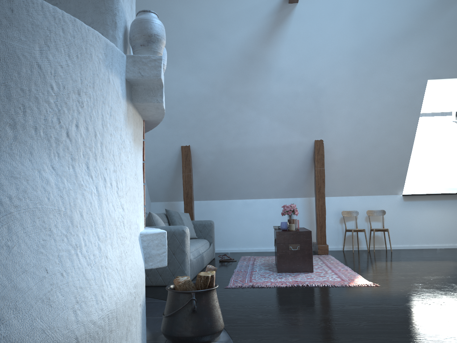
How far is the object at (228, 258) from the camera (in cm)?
594.9
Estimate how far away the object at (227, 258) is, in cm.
610.8
